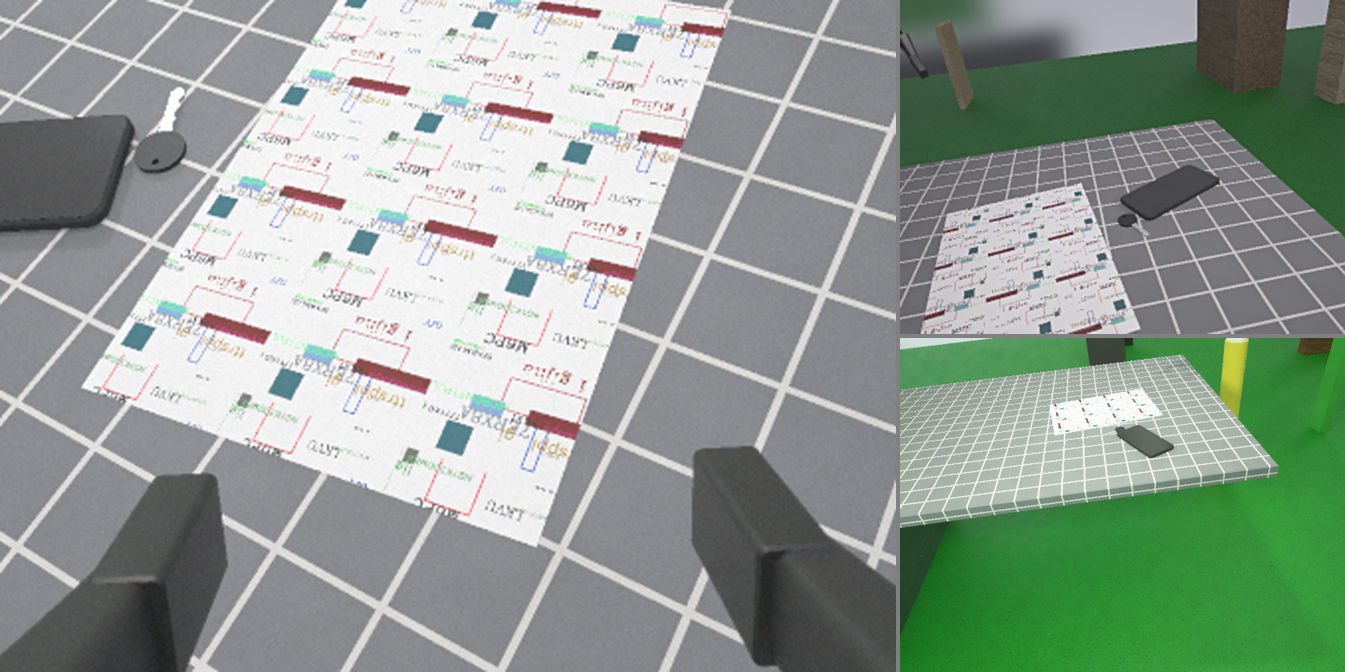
Compute the depth of the key located at (163, 142) in camera coordinates. I need it in inches. Number only. 18.8
Does the point at (883, 176) sit beyond the 20 inches mark from the camera? True or false? false
how far apart the key located at (163, 142) and the point at (888, 55)
I need it in inches. Number only. 14.2
I wonder if the point at (18, 240) is further away from the camera than the point at (643, 442). True or false? true
What distance separates the point at (643, 442) from the point at (324, 229)? I need it in inches. Number only. 7.0
